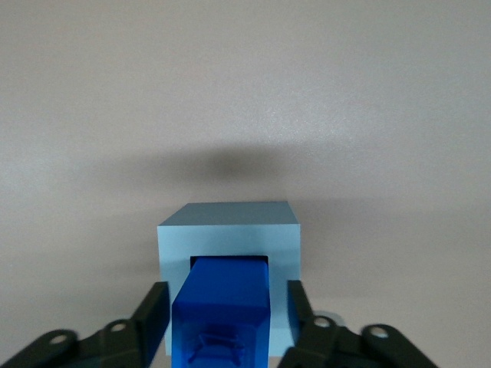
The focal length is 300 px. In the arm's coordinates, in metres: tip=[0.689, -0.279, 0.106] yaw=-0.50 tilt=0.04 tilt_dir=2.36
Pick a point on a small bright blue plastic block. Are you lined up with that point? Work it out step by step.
Small bright blue plastic block: pixel (220, 306)
Spot straight below the gripper: (230, 285)
Gap right in the picture ≈ -0.003 m
Gap up in the picture ≈ -0.001 m
Picture right, in the arm's axes = (cos(yaw), sin(yaw)) = (cos(-0.50), sin(-0.50)) = (0.878, -0.479)
Picture up, in the arm's axes = (-sin(yaw), cos(yaw)) = (0.479, 0.878)
Move = gap right * picture right + gap up * picture up = -0.003 * (0.878, -0.479) + (-0.001) * (0.479, 0.878) = (-0.003, 0.001) m
New position = tip + move = (0.689, -0.279) + (-0.003, 0.001) = (0.686, -0.278) m
Distance to move = sqrt((-0.003)^2 + 0.001^2) = 0.003 m
Lined up (within 0.02 m)? 0.003 < 0.02, so yes
